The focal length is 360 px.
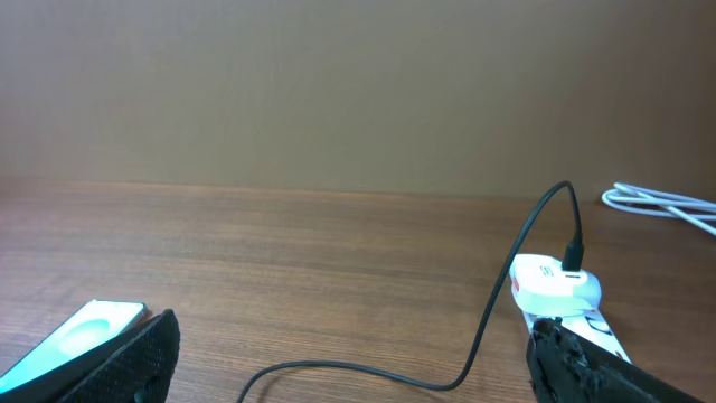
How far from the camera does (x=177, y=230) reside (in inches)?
21.10

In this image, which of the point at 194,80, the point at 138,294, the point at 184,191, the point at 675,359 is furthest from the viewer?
the point at 184,191

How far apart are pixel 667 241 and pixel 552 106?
0.797 feet

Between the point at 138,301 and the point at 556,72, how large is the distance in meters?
0.628

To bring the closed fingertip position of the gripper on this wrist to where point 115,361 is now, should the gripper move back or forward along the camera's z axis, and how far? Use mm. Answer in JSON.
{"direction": "back", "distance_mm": 25}

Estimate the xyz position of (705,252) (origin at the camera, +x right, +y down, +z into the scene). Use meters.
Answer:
(0.453, 0.067, 0.464)

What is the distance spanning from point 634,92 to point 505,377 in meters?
0.480

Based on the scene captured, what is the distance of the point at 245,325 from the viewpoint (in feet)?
1.172

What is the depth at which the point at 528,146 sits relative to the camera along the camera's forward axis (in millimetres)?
583

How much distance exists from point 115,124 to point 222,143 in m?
0.207

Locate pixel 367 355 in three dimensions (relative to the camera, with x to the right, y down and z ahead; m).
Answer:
(0.012, 0.138, 0.322)

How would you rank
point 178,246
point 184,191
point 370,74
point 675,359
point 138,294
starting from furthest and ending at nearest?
point 184,191, point 370,74, point 178,246, point 138,294, point 675,359

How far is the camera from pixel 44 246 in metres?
0.498

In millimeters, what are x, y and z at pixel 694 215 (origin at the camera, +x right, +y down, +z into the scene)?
(506, 22, 535)

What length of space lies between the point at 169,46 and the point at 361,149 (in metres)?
0.359

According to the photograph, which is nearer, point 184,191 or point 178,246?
point 178,246

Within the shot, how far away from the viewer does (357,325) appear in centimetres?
35.7

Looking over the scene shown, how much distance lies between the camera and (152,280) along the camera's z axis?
0.426 meters

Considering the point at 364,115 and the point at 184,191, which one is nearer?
the point at 364,115

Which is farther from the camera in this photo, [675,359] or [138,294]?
[138,294]

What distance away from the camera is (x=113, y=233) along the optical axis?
0.528 metres

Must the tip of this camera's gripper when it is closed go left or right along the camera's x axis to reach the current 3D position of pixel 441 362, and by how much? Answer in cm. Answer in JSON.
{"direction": "right", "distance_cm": 7.6}

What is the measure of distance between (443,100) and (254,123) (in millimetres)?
320

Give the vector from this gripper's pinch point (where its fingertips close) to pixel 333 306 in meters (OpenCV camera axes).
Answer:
(-0.021, 0.076, 0.286)

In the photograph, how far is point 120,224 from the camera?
553mm

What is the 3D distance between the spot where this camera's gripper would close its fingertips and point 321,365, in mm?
245

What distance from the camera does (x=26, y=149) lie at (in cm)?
71.6
